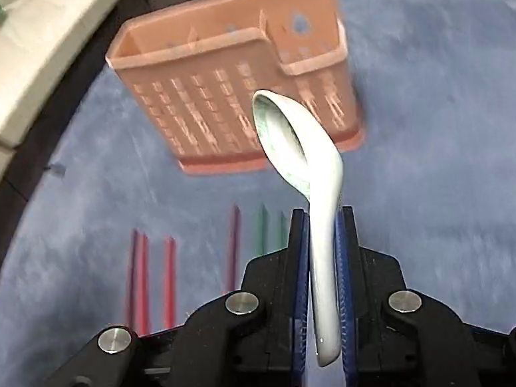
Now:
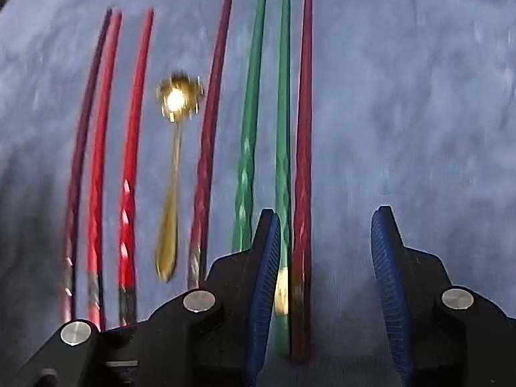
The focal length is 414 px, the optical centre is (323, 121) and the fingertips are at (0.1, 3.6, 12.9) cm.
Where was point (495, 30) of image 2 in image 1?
[453, 264]
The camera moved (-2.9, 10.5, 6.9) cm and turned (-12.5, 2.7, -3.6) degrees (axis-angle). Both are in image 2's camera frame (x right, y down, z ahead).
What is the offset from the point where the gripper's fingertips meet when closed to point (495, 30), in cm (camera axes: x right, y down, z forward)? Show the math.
Same point in image 1: (453, 264)
Lens distortion: too large to triangulate
Depth ≈ 23.7 cm
Right of the camera ≈ 10.7 cm
Down from the camera ≈ -5.7 cm
From the fingertips = (right, down, depth) - fingertips = (10.7, -5.7, 23.7) - (0.1, 3.6, 12.9) = (10.6, -9.3, 10.8) cm
Between the fingers? no
